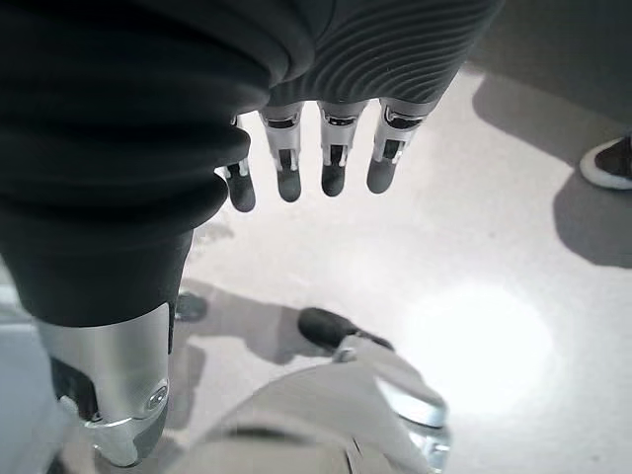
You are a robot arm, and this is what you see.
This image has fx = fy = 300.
Comparing the surface at column 68, row 324 and the surface at column 625, row 147, the smaller distance from the camera belongs to the surface at column 68, row 324.
The camera is separated from the surface at column 391, row 195 by 65 centimeters.
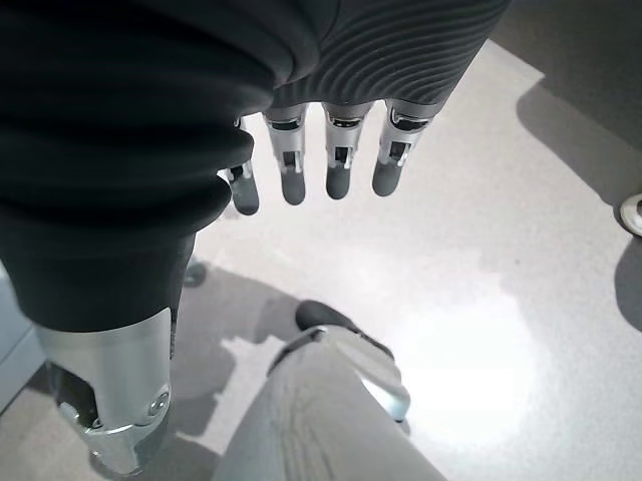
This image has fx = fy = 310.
Comparing the surface at column 530, row 176 and the surface at column 87, row 432, the smaller distance from the camera belongs to the surface at column 87, row 432.
The camera is separated from the surface at column 109, row 390 by 7 centimeters.
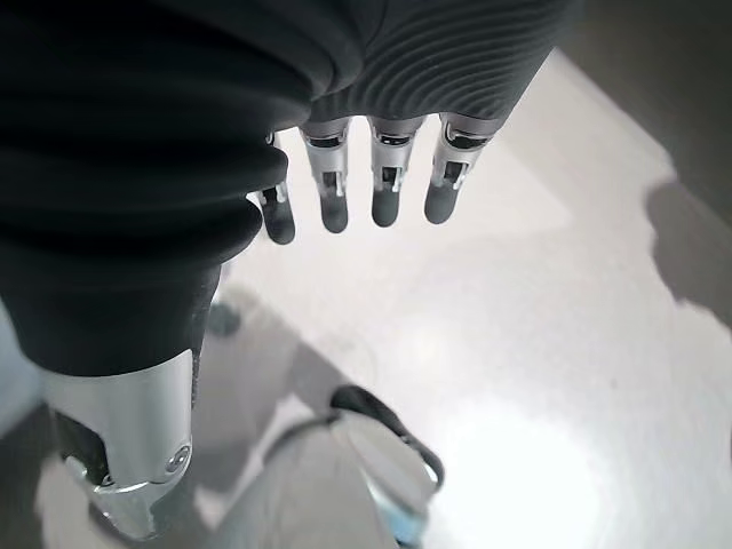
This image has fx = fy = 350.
The camera is separated from the surface at column 687, row 148 by 61 centimeters.
